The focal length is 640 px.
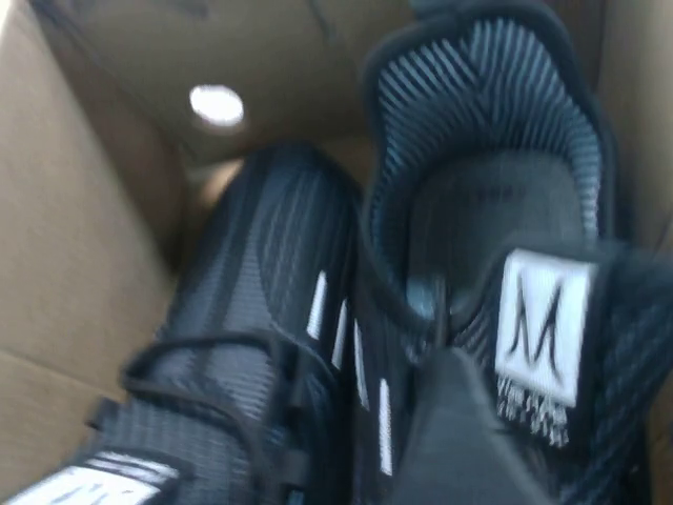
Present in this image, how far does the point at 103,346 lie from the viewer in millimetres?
261

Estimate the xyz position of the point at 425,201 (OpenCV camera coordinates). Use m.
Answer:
(0.030, -0.021, 0.211)

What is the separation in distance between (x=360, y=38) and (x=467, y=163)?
7.1cm

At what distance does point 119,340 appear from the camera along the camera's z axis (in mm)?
270

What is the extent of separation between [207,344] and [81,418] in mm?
62

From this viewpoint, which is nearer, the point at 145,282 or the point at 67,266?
the point at 67,266

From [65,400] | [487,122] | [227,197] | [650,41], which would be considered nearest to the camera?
[650,41]

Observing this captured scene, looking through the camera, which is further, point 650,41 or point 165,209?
point 165,209

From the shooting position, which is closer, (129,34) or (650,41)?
(650,41)

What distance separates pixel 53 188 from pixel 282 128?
0.344 feet

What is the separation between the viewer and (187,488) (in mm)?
185

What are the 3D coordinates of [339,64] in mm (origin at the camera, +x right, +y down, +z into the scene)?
(2, -81, 256)

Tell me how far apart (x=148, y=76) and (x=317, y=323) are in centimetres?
13.0

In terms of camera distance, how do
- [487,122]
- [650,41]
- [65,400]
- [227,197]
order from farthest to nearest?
[227,197] → [65,400] → [487,122] → [650,41]

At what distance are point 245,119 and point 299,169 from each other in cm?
4.3

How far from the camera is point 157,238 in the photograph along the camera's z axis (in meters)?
0.307

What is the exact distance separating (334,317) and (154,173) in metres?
0.131

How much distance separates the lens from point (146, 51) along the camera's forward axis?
0.257 meters

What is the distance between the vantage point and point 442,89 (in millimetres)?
186

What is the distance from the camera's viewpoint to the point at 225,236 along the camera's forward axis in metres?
0.263

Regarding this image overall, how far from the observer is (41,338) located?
23.1 cm

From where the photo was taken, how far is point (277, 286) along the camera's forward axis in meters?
0.235

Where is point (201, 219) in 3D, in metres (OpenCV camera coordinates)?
(-0.068, -0.024, 0.329)
